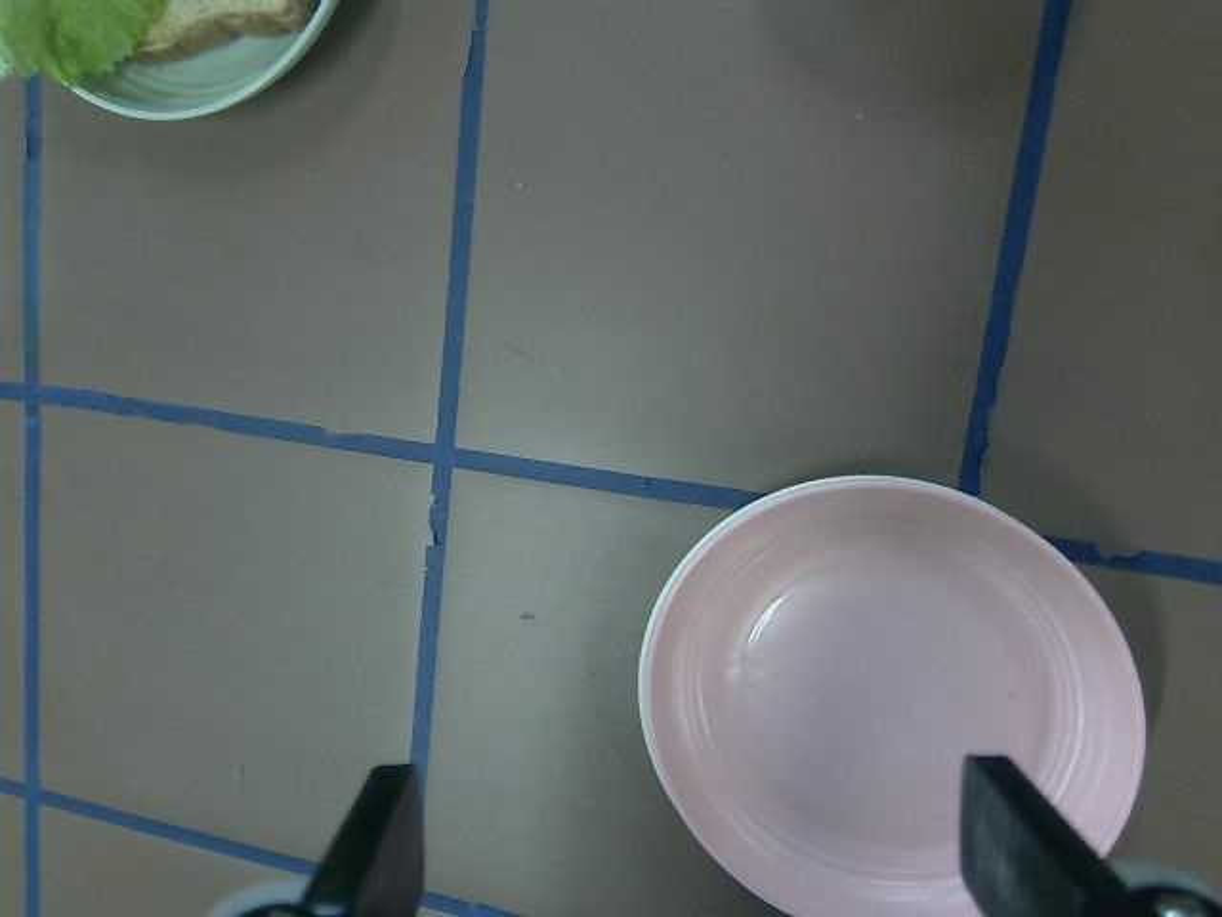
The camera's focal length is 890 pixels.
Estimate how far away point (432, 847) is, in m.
0.468
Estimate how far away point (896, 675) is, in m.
0.396
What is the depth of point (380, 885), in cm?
12.2
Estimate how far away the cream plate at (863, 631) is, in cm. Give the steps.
Physical size ≈ 20.2 cm
Opposite edges: (640, 697), (1140, 697)
Size in the image = 1140 − 640 = 500 px
Distance = focal length × physical size / size in the image = 890 × 20.2 / 500 = 36.0 cm
